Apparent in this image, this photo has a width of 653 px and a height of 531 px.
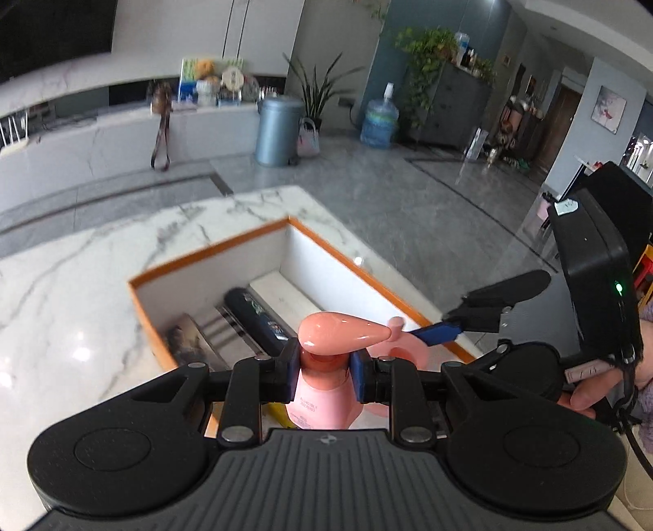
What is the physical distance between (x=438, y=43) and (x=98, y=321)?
2954mm

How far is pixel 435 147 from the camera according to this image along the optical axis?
307.2 cm

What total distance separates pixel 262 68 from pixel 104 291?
189.5 centimetres

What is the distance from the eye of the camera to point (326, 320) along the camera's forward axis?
136 millimetres

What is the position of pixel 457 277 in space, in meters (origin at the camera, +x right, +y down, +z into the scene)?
(0.589, 0.023, 1.295)

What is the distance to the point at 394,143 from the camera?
270.2 centimetres

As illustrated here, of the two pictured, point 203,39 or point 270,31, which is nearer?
point 203,39

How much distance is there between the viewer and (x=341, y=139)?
2.42 m

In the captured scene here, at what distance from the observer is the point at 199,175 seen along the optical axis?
1485 millimetres

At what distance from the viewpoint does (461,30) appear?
216.9 centimetres

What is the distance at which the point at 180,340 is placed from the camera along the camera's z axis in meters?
0.30

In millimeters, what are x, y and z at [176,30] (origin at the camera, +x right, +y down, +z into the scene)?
(-853, -1366, 1149)

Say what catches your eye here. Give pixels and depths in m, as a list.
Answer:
- pink pump bottle [323,398]: 0.143 m
- grey bin [278,131]: 1.580 m

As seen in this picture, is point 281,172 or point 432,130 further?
point 432,130

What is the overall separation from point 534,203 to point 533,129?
241.2 cm

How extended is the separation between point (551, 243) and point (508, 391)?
104.23 inches

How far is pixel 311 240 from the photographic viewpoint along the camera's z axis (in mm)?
368

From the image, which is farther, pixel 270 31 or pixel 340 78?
pixel 340 78
